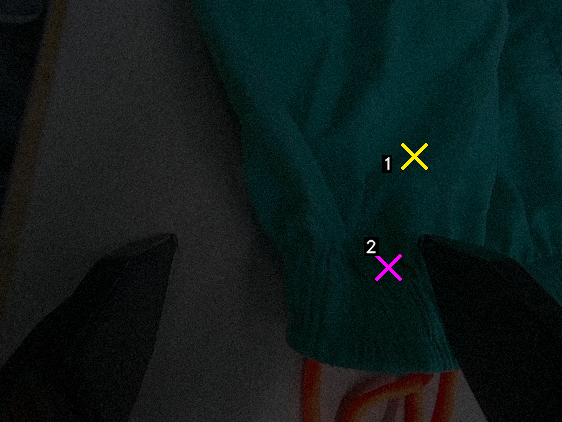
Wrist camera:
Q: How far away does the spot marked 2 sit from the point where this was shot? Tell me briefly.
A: Roughly 104 mm from the viewpoint.
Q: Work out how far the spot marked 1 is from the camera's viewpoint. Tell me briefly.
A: Close to 118 mm.
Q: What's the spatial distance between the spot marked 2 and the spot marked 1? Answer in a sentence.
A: I'd say 41 mm.
